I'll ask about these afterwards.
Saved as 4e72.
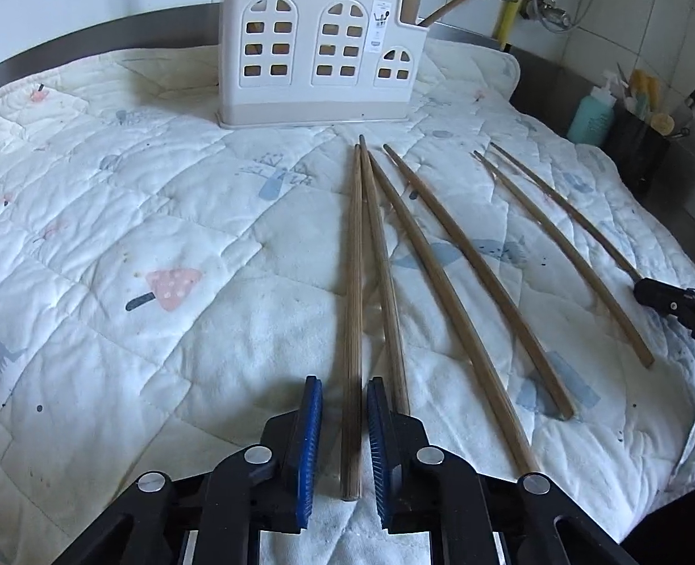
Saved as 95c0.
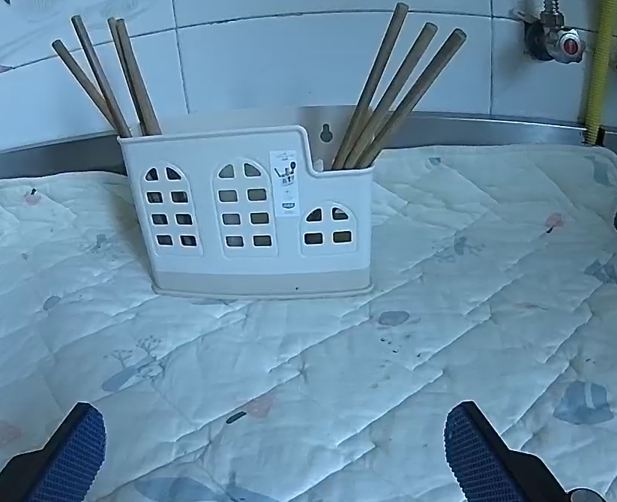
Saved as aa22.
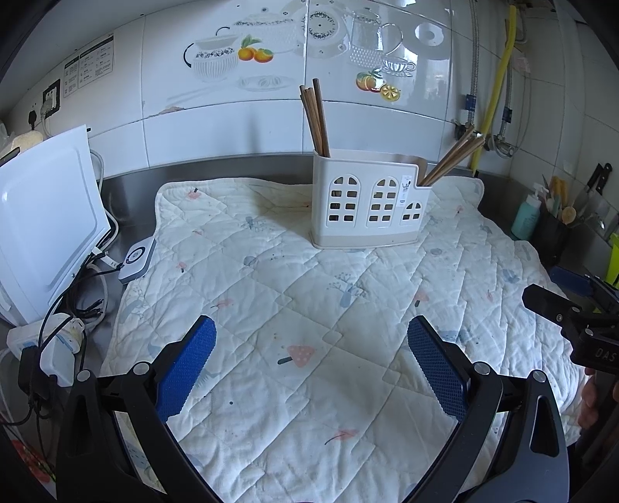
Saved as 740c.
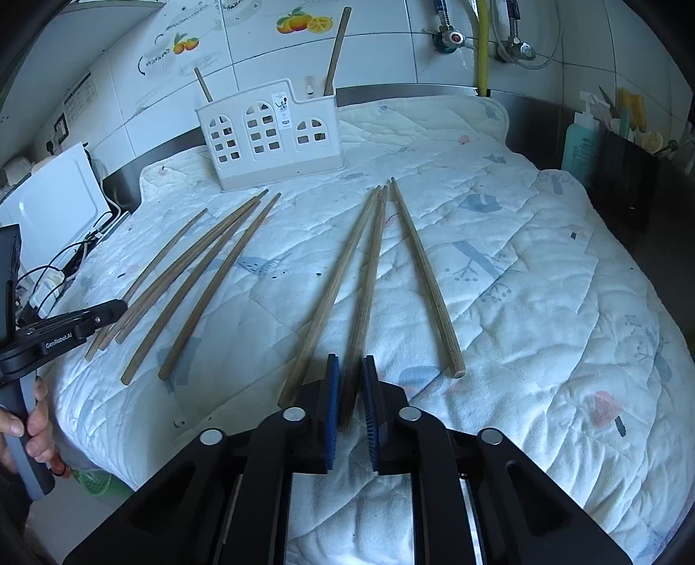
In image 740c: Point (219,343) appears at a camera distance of 148 millimetres.
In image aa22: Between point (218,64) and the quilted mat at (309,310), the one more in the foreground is the quilted mat at (309,310).
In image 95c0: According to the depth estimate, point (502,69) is 432 millimetres from the camera.
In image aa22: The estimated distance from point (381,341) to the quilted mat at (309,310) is 88 millimetres.
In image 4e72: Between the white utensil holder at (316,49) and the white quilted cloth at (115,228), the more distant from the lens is the white utensil holder.
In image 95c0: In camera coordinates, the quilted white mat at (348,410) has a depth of 267 millimetres.
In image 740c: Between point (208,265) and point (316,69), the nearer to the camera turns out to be point (208,265).
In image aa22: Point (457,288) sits 300 millimetres from the camera.
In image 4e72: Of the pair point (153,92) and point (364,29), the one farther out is point (153,92).
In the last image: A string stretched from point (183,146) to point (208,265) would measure 419 millimetres.
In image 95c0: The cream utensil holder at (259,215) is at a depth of 345 millimetres.
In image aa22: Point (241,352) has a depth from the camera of 215 millimetres.
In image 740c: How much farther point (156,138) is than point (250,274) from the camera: 241 millimetres.
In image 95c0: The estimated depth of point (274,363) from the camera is 308 millimetres.
